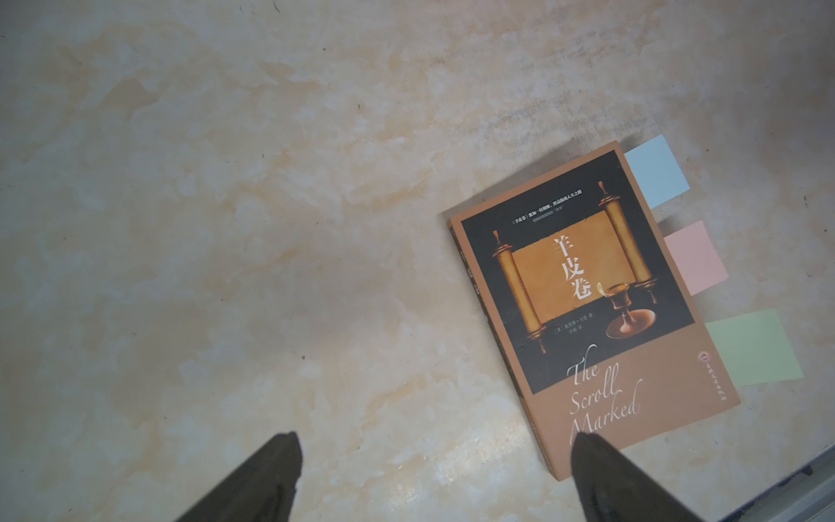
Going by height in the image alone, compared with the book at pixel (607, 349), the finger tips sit lower.
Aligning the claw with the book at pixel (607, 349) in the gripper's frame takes 5.3 inches right and 2.3 inches down.
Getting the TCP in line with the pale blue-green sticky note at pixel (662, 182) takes 7.9 inches right and 1.6 inches up.
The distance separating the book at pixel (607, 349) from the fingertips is 7.1 inches.
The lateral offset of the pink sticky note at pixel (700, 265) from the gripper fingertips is 9.7 inches right.
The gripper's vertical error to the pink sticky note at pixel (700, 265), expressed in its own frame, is 1.0 inches down.
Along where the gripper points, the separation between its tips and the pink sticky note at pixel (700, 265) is 6.7 inches.
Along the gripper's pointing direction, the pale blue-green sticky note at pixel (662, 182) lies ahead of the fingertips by 7.3 inches.
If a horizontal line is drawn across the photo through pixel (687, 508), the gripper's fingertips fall above it.
